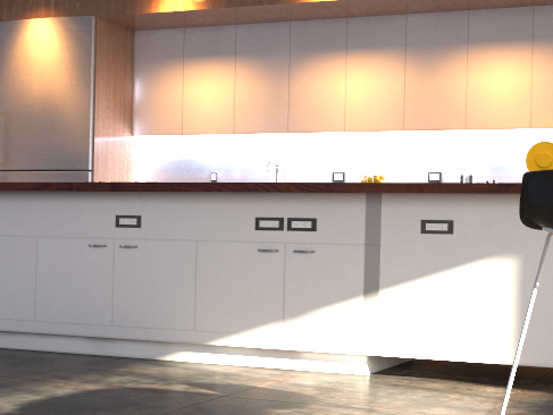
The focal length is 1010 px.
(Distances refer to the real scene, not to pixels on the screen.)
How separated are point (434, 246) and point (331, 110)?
3.29 meters

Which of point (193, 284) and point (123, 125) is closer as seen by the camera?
point (193, 284)

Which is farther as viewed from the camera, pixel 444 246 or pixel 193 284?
pixel 193 284

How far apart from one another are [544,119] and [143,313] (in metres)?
3.42

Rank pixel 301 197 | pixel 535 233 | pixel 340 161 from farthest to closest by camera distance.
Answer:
pixel 340 161 → pixel 301 197 → pixel 535 233

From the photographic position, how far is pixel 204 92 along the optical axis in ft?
27.7

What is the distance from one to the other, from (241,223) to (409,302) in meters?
1.00

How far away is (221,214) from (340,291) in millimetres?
778

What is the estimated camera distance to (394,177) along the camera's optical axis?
26.2ft

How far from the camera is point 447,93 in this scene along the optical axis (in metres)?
7.58

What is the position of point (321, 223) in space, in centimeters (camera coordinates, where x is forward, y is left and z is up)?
(509, -23, -8)

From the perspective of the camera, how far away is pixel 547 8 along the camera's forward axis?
23.9 ft

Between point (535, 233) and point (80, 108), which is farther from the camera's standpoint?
point (80, 108)

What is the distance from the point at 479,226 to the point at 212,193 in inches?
56.9

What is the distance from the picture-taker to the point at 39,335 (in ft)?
19.2

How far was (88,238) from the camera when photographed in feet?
18.6

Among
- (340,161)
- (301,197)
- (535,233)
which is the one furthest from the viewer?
(340,161)

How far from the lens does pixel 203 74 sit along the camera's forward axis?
8.45 meters

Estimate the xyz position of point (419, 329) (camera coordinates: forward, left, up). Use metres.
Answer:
(4.85, -0.70, -0.60)

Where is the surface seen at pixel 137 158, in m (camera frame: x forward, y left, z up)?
(8.81, 1.19, 0.42)

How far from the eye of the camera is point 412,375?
16.5 ft

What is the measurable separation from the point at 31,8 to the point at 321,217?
175 inches

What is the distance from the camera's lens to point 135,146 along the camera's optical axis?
878 cm
